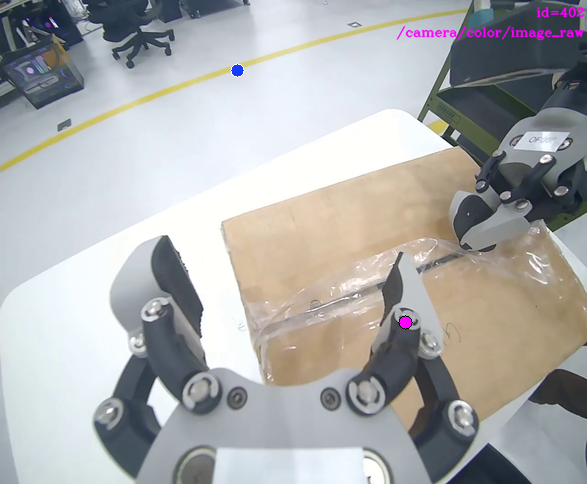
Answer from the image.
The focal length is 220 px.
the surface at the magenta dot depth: 82 mm.
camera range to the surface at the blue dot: 1862 mm.
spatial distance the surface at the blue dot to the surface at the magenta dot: 2414 mm.
